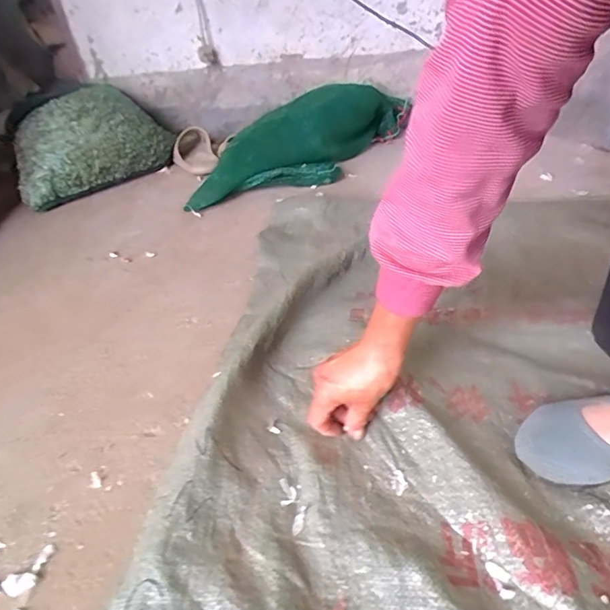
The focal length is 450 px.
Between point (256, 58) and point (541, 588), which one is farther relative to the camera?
point (256, 58)

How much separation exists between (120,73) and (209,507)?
139.4 centimetres

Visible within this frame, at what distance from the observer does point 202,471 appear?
17.98 inches

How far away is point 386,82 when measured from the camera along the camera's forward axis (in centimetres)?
131.9

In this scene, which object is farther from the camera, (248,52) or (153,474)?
(248,52)

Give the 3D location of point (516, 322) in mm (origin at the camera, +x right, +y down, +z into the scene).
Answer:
(295, 24, 626)

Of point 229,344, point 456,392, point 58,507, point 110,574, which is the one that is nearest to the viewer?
point 110,574

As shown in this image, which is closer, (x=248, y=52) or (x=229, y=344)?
(x=229, y=344)

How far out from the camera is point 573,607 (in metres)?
0.355

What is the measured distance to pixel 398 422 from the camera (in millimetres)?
513

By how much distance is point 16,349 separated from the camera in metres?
0.685

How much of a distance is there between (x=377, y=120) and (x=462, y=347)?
2.858ft

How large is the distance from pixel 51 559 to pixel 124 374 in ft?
0.800

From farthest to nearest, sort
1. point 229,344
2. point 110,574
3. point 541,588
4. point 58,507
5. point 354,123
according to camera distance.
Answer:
point 354,123
point 229,344
point 58,507
point 110,574
point 541,588

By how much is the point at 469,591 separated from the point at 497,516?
6.9cm

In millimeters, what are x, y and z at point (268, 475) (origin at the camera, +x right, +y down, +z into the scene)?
(-39, 183, 485)

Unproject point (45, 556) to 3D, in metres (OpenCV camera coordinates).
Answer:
(-0.253, 0.245, 0.440)

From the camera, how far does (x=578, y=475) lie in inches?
17.15

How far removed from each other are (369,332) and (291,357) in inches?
7.64

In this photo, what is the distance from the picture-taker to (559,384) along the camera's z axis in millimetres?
552

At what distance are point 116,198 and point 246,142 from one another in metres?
0.365

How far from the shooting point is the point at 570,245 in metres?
0.879

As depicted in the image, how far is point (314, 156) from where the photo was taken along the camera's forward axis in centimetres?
114.0
